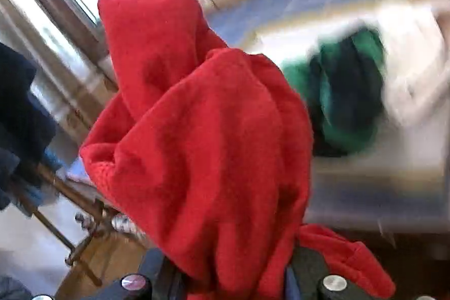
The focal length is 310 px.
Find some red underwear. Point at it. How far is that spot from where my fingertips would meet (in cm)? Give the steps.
Where the fingertips would meet: at (233, 229), depth ≈ 12.9 cm
Red underwear: at (207, 147), depth ≈ 8.3 cm
Ahead = object depth - fingertip depth = 8.3 - 12.9 = -4.6 cm
Right of the fingertips ≈ -0.7 cm
Down from the fingertips ≈ -3.5 cm
Total distance = √(ahead² + right² + down²) = √((-4.6)² + (-0.7)² + (-3.5)²) = 5.8 cm
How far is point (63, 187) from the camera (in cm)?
129.8
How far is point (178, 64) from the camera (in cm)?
10.1
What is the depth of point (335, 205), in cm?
21.7
